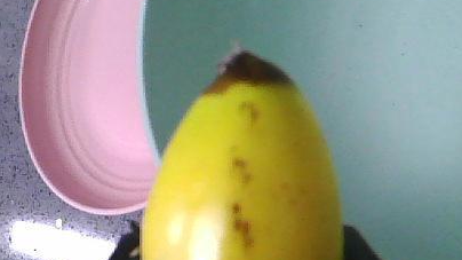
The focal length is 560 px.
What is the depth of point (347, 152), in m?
0.23
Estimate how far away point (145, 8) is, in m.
0.21
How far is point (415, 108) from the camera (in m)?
0.23
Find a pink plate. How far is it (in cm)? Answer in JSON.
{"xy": [84, 112], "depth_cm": 37.3}
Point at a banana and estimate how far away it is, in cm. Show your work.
Pixel: (241, 233)
Endpoints: (143, 227), (341, 227)
Size in the image = 341 - 143 = 198 px
Physical size ~ 3.5 cm
Depth = focal length * physical size / size in the image = 560 * 3.5 / 198 = 9.9 cm
